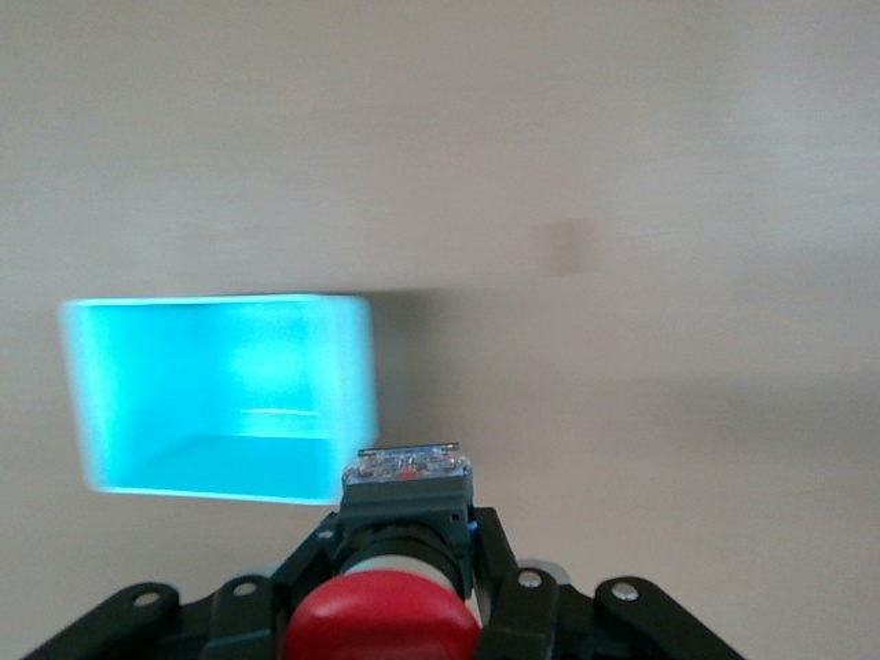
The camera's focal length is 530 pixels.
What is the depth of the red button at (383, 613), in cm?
10.2
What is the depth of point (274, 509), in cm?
35.5
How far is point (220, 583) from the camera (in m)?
0.38
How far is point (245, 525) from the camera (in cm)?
36.2
